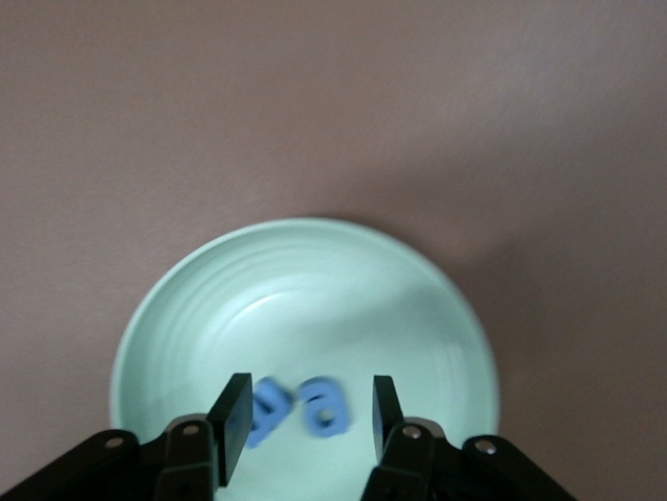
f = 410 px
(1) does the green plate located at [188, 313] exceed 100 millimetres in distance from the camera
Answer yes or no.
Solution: yes
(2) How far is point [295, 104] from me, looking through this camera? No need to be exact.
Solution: 222 millimetres
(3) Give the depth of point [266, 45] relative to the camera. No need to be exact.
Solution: 219 millimetres
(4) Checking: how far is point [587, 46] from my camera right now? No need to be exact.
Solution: 219 millimetres
